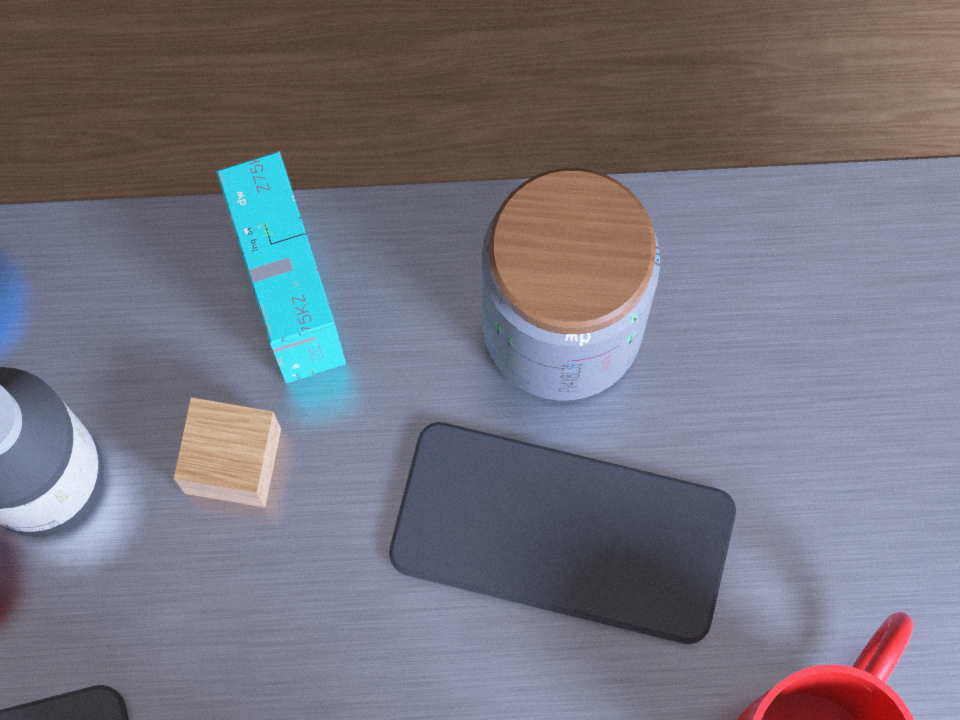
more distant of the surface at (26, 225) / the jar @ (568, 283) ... the surface at (26, 225)
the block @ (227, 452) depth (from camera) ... 95.5 cm
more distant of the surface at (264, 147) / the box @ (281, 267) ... the surface at (264, 147)
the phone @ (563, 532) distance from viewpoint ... 97.5 cm
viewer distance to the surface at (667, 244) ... 101.5 cm
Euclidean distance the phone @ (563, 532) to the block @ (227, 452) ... 15.3 cm
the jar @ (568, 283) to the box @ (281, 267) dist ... 13.4 cm
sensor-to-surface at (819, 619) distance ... 97.3 cm
